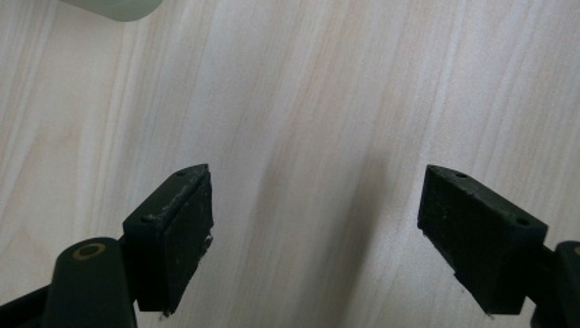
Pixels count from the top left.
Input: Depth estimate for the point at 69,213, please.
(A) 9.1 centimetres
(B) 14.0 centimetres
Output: B
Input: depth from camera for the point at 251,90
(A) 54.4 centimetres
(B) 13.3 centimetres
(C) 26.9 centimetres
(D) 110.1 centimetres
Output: B
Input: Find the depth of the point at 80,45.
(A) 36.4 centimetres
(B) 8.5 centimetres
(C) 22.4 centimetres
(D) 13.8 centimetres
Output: D
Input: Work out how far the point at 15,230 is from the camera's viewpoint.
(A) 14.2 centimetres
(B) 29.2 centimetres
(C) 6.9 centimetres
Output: A
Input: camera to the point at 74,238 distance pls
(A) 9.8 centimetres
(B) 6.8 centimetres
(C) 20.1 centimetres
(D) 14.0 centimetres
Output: D
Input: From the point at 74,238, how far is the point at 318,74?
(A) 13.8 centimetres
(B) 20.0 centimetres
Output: A
